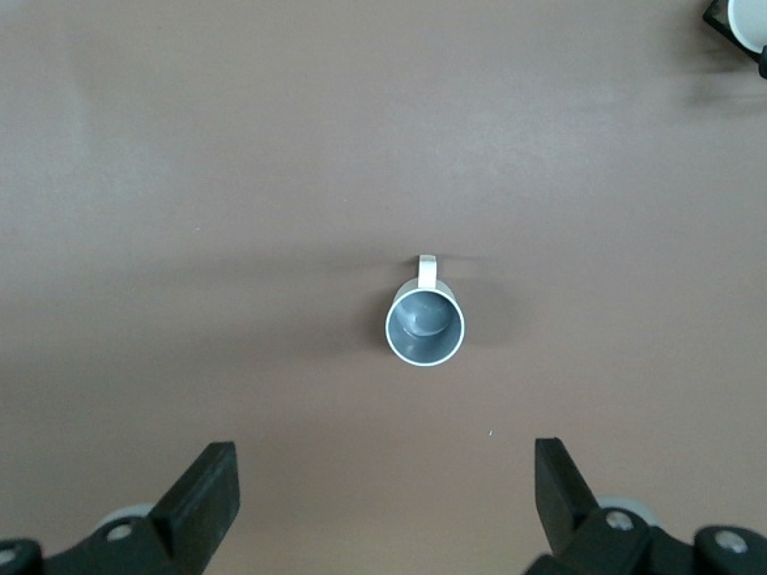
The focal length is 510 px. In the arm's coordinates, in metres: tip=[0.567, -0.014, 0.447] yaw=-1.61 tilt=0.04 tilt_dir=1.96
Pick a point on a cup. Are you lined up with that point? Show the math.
Cup: at (425, 320)
Spot straight below the gripper: (420, 269)
Error right in the image: about 0.005 m
Error up in the image: about -0.066 m
Image right, in the arm's axes = (cos(yaw), sin(yaw)) = (cos(-1.61), sin(-1.61)) = (-0.039, -0.999)
Image up, in the arm's axes = (-sin(yaw), cos(yaw)) = (0.999, -0.039)
Move = error right * image right + error up * image up = 0.005 * (-0.039, -0.999) + (-0.066) * (0.999, -0.039) = (-0.066, -0.002) m
Goal = tip + move = (0.567, -0.014) + (-0.066, -0.002) = (0.501, -0.016) m
Distance to move = sqrt((-0.066)^2 + (-0.002)^2) = 0.066 m
Lined up (within 0.02 m)? 0.066 >= 0.02, so no
